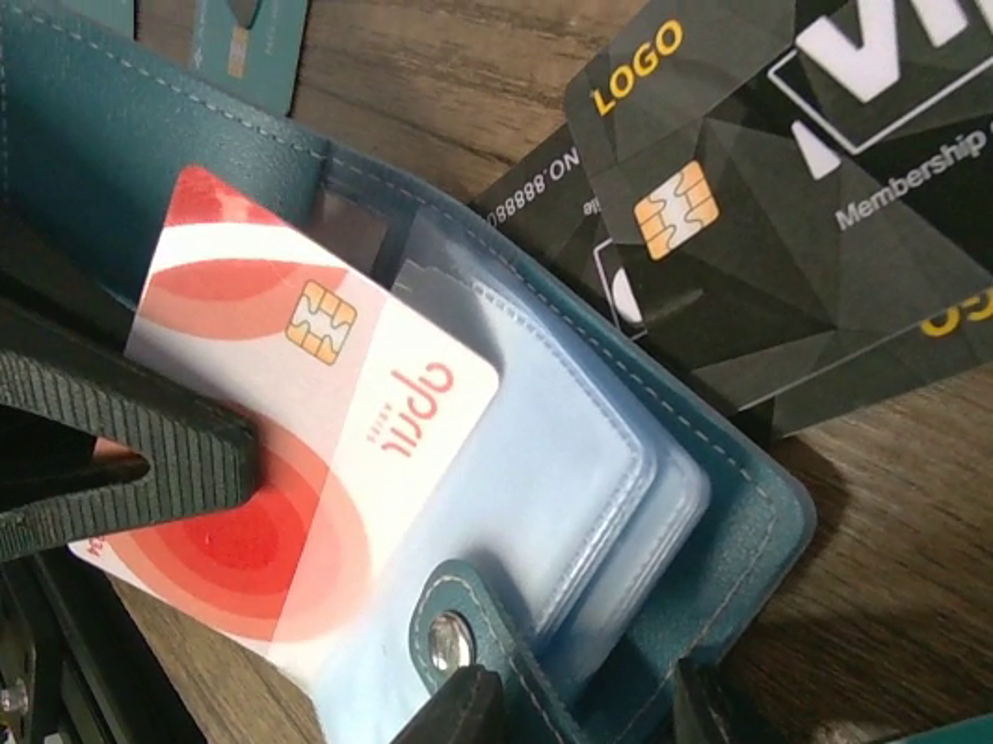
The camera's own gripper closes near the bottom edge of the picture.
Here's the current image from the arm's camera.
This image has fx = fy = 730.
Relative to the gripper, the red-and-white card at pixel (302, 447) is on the left.
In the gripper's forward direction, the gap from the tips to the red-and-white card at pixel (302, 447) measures 3.6 cm.
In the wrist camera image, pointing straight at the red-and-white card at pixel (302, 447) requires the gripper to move up.
